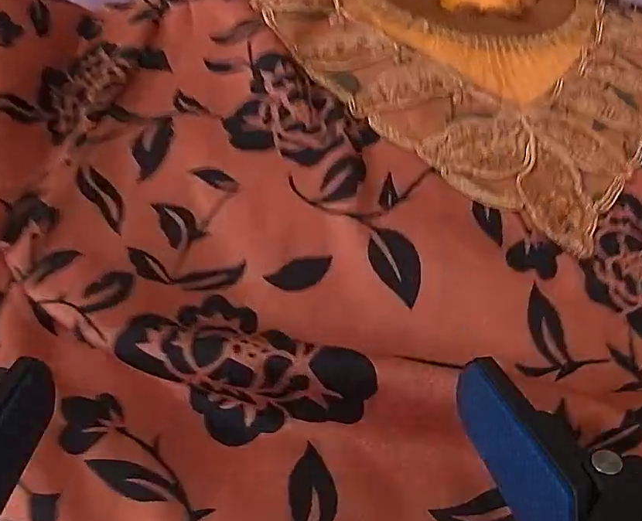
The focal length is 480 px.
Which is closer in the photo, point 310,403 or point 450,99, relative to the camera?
point 310,403

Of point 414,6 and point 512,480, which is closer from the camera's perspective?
point 512,480

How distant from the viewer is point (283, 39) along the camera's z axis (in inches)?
9.07

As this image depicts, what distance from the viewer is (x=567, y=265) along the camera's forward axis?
0.558 feet

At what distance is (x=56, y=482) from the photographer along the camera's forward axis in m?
0.123

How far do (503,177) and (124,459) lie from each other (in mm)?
182

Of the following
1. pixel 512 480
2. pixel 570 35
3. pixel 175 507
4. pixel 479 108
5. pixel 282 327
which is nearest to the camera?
pixel 512 480

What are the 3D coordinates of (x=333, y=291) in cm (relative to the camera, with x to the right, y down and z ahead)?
(0.5, 1.1, 16.9)

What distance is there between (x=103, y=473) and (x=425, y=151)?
0.176m

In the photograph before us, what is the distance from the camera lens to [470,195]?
18.9 centimetres

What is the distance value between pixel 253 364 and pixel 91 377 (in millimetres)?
65

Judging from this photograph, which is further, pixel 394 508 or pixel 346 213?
pixel 346 213

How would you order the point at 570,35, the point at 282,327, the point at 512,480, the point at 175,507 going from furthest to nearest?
the point at 570,35
the point at 282,327
the point at 175,507
the point at 512,480

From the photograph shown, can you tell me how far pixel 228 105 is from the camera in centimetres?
21.2

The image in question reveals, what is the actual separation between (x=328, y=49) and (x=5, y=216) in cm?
17.9

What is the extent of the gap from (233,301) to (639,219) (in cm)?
18.0

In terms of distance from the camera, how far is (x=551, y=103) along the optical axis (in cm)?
21.4

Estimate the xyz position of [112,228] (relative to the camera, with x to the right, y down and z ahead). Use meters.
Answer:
(-0.084, -0.012, 0.178)

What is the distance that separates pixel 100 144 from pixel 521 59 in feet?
0.733

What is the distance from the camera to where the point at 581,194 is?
0.189 metres

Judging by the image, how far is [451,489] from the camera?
0.130 meters

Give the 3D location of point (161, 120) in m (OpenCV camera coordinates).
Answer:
(-0.074, -0.065, 0.206)

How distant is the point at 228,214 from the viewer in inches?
7.24
